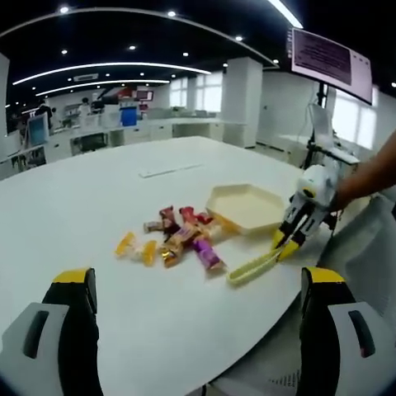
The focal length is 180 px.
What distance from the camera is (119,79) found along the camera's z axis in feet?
16.146

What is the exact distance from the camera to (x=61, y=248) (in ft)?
0.901

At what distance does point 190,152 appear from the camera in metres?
0.931

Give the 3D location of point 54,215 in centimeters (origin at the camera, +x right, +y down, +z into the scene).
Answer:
(-40.6, 5.0, 37.0)

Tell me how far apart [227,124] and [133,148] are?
2843 millimetres

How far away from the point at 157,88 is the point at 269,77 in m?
4.372

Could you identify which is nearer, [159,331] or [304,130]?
[159,331]

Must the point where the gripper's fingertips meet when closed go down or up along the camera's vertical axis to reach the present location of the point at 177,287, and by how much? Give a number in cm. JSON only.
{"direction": "down", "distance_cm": 9.1}

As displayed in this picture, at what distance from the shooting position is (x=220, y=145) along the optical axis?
1166mm

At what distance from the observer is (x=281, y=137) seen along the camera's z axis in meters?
2.136

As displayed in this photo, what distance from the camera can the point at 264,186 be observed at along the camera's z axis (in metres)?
0.590

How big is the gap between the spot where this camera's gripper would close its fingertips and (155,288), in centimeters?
16.1

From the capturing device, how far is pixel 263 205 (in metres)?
0.467

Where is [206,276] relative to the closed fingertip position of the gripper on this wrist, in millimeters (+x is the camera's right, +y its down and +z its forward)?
(18, 81, 144)

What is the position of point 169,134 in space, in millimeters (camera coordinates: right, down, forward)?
(-450, -1014, 2616)

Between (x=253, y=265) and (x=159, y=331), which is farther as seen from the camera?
(x=253, y=265)

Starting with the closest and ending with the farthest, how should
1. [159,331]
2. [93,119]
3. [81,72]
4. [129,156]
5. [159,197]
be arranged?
1. [159,331]
2. [159,197]
3. [129,156]
4. [93,119]
5. [81,72]

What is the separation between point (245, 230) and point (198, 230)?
0.096 metres

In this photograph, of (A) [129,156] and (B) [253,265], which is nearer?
(B) [253,265]

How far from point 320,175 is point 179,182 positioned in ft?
1.440

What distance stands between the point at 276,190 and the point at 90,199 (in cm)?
61.2

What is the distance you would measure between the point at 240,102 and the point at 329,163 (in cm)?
444.9

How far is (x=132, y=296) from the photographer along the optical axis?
22.1 cm

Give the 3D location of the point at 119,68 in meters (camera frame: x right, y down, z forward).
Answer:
(-2.693, -4.488, 4.332)

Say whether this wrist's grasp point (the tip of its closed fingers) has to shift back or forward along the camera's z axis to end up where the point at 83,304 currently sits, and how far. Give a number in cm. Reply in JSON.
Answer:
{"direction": "back", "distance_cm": 6.6}

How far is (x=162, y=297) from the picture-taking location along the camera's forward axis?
227 millimetres

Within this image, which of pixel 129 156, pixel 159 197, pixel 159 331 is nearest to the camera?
pixel 159 331
